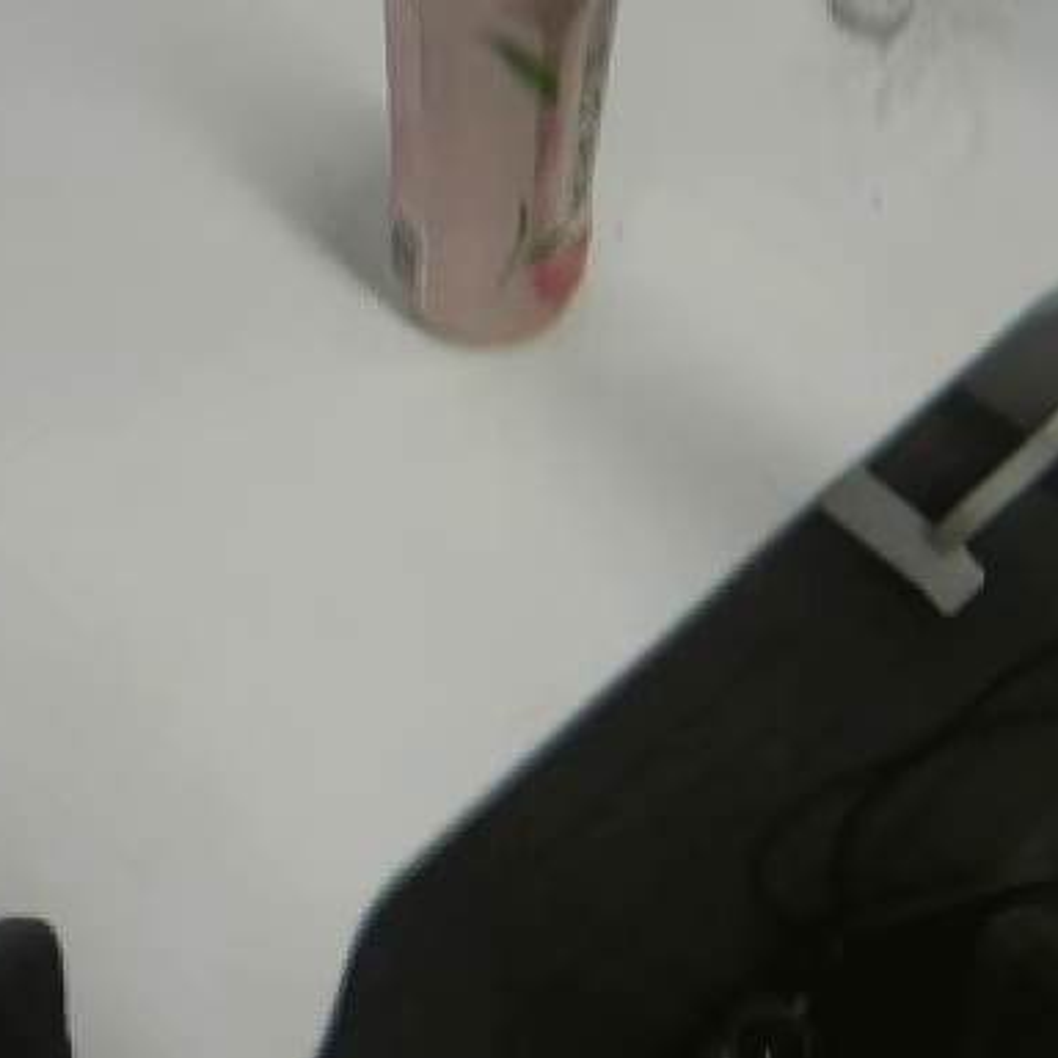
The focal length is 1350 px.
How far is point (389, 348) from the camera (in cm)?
40.6
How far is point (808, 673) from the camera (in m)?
1.14
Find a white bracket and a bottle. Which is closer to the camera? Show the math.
White bracket: pixel (927, 552), depth ≈ 116.6 cm
Bottle: pixel (500, 81), depth ≈ 31.9 cm
Depths: 31.9 < 116.6
Closer to the camera: bottle
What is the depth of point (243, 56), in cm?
45.6
